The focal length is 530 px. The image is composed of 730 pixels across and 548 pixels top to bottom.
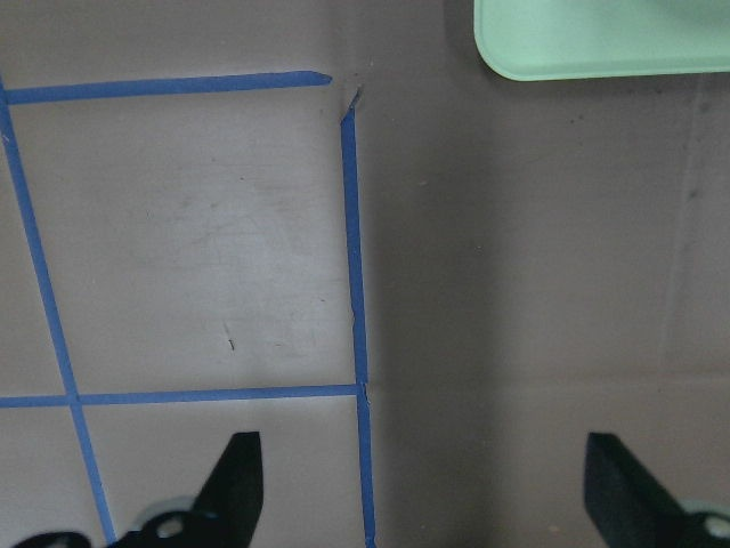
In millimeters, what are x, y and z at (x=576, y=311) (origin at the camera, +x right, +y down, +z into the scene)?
(158, 30, 417)

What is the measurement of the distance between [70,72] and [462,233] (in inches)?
11.64

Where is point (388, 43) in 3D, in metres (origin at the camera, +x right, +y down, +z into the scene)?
(0.009, -0.153, 0.356)

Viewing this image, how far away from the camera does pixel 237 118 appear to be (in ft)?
1.219

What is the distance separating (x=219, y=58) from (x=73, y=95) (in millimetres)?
106

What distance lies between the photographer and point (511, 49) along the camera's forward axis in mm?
355

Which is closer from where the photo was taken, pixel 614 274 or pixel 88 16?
pixel 88 16

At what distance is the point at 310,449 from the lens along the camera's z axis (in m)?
0.460

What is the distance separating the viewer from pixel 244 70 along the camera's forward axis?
14.23 inches

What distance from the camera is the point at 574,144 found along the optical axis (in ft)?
1.234

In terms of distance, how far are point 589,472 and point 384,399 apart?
0.322m

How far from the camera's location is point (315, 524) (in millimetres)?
487

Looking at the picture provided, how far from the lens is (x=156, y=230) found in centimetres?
39.7

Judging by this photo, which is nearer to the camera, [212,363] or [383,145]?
[383,145]

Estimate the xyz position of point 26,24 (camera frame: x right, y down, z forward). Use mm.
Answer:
(-232, -166, 352)

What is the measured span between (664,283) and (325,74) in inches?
11.68

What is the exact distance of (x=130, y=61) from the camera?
1.180ft

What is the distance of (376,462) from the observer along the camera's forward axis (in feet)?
1.523

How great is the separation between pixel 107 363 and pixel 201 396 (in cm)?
8.0

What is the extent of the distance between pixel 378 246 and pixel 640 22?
23.1 cm

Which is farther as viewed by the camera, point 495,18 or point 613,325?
point 613,325

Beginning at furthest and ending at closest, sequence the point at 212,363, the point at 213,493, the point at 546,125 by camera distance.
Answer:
the point at 212,363 → the point at 546,125 → the point at 213,493

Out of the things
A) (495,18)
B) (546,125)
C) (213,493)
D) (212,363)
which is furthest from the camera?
(212,363)
